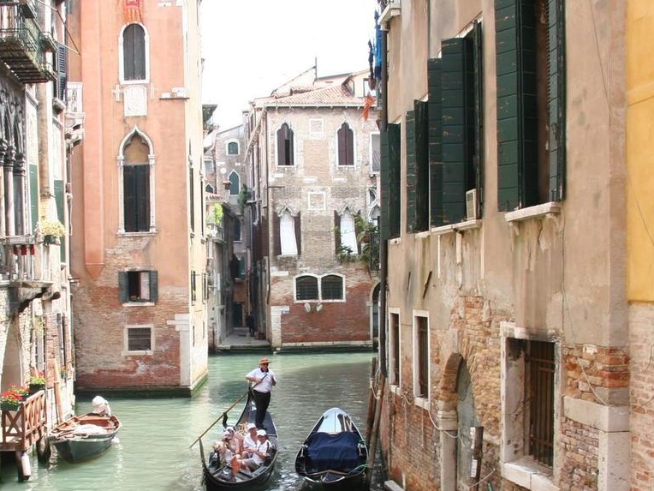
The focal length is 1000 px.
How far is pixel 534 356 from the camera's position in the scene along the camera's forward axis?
7.07 metres

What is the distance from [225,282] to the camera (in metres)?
40.8

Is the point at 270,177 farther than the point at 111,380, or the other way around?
the point at 270,177

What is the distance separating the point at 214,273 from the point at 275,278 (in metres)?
3.91

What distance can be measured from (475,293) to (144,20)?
1739cm

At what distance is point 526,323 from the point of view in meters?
6.84

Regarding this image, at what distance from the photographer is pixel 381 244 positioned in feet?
39.8

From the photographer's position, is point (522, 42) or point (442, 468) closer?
point (522, 42)

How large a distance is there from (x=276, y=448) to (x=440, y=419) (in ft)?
16.7

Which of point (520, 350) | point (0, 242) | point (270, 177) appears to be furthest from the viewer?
point (270, 177)

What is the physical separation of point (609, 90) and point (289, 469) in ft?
31.8

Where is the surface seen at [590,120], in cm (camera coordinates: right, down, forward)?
(146, -69, 583)

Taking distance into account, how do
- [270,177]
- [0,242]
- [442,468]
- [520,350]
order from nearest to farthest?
[520,350], [442,468], [0,242], [270,177]

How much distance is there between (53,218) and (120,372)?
23.7 ft

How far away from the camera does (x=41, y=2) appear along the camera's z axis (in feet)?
54.4

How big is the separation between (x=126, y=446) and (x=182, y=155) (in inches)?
362

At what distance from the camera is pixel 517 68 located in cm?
677

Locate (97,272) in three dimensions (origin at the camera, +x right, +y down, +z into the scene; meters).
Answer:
(-5.33, 0.63, 22.90)

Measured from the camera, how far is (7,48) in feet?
41.5

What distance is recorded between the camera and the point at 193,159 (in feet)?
82.9

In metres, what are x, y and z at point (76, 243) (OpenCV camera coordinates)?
(-5.83, -0.05, 23.00)

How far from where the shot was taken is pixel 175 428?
1812 cm

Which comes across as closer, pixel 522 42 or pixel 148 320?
pixel 522 42
